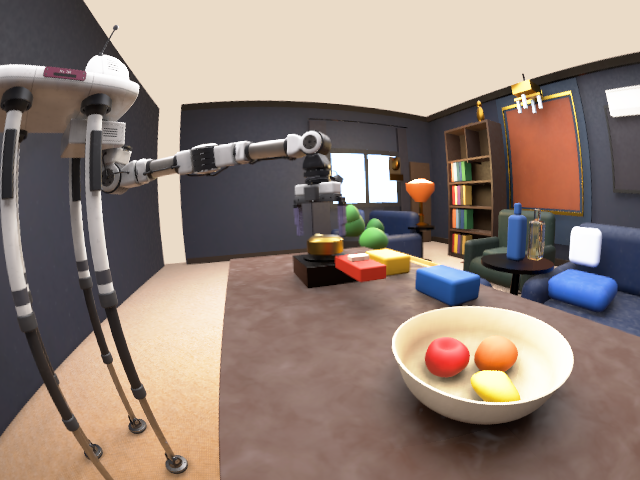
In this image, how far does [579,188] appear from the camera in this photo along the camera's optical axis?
8.396 ft

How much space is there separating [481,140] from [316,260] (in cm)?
446.1

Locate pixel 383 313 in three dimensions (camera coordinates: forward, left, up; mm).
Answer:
(446, -109, -126)

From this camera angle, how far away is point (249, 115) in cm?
459.5

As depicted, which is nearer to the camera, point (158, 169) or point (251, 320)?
point (251, 320)

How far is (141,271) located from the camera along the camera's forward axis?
3274mm

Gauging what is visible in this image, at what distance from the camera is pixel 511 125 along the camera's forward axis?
3566 mm

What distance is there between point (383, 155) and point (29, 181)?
5.697 m

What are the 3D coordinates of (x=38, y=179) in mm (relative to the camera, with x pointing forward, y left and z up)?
(1127, 1968, 423)

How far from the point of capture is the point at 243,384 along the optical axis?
0.262 metres

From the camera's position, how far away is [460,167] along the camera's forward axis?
398.7cm

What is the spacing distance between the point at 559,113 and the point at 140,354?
5687mm

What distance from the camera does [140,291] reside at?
2.971m

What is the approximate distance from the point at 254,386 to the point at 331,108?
5551mm

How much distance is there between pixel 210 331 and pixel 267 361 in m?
1.971

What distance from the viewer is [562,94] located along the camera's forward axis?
244.6 centimetres

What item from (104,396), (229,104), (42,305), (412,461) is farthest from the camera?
(229,104)

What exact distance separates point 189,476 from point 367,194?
5.314 metres

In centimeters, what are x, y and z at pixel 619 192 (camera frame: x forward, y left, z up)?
(191.4, -387.6, 61.5)

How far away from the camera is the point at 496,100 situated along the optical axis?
3.739 metres

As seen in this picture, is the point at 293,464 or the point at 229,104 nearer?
the point at 293,464

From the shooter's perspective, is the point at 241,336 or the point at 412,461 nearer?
the point at 412,461

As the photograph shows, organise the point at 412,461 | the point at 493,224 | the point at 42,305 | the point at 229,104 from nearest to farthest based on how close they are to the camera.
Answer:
the point at 412,461 < the point at 42,305 < the point at 493,224 < the point at 229,104
